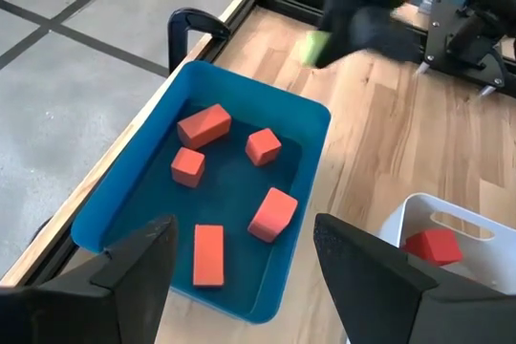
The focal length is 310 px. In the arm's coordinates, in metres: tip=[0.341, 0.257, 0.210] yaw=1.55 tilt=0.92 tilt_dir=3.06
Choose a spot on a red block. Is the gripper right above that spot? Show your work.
Red block: pixel (433, 245)
Going straight down, the gripper lands at: (221, 312)
Gap right in the picture ≈ 0.198 m
Gap up in the picture ≈ 0.056 m
Picture right, in the arm's axes = (cos(yaw), sin(yaw)) = (cos(1.55), sin(1.55)) = (0.021, 1.000)
Picture up, in the arm's axes = (-sin(yaw), cos(yaw)) = (-1.000, 0.021)
Move = gap right * picture right + gap up * picture up = 0.198 * (0.021, 1.000) + 0.056 * (-1.000, 0.021) = (-0.052, 0.199) m
Goal = tip + move = (0.341, 0.257) + (-0.052, 0.199) = (0.289, 0.456) m
Distance to move = sqrt((-0.052)^2 + 0.199^2) = 0.206 m
Lined up (within 0.02 m)? 0.206 >= 0.02, so no
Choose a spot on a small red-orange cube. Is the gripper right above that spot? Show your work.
Small red-orange cube: pixel (188, 161)
Going straight down, the gripper lands at: (221, 312)
Gap right in the picture ≈ -0.036 m
Gap up in the picture ≈ 0.153 m
Picture right, in the arm's axes = (cos(yaw), sin(yaw)) = (cos(1.55), sin(1.55)) = (0.021, 1.000)
Picture up, in the arm's axes = (-sin(yaw), cos(yaw)) = (-1.000, 0.021)
Move = gap right * picture right + gap up * picture up = -0.036 * (0.021, 1.000) + 0.153 * (-1.000, 0.021) = (-0.154, -0.033) m
Goal = tip + move = (0.341, 0.257) + (-0.154, -0.033) = (0.187, 0.224) m
Distance to move = sqrt((-0.154)^2 + (-0.033)^2) = 0.157 m
Lined up (within 0.02 m)? 0.157 >= 0.02, so no
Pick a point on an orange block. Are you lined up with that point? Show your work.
Orange block: pixel (205, 125)
Going straight down, the gripper lands at: (221, 312)
Gap right in the picture ≈ -0.019 m
Gap up in the picture ≈ 0.207 m
Picture right, in the arm's axes = (cos(yaw), sin(yaw)) = (cos(1.55), sin(1.55)) = (0.021, 1.000)
Picture up, in the arm's axes = (-sin(yaw), cos(yaw)) = (-1.000, 0.021)
Move = gap right * picture right + gap up * picture up = -0.019 * (0.021, 1.000) + 0.207 * (-1.000, 0.021) = (-0.207, -0.015) m
Goal = tip + move = (0.341, 0.257) + (-0.207, -0.015) = (0.134, 0.242) m
Distance to move = sqrt((-0.207)^2 + (-0.015)^2) = 0.208 m
Lined up (within 0.02 m)? 0.208 >= 0.02, so no
